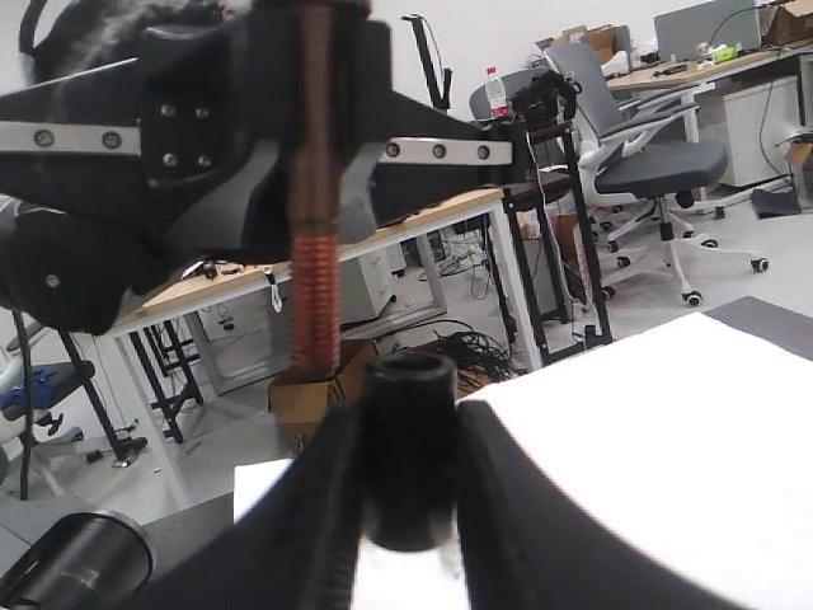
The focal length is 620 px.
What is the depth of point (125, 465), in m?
2.448
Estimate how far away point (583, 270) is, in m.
2.508
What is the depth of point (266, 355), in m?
3.061
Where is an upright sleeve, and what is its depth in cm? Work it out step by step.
Location: (407, 437)
Edge pixels: (407, 352), (407, 552)
Apparent size = 552 − 352 = 200 px
Physical size ≈ 3.5 cm
Depth = focal length × physical size / apparent size = 620 × 3.5 / 200 = 10.8 cm
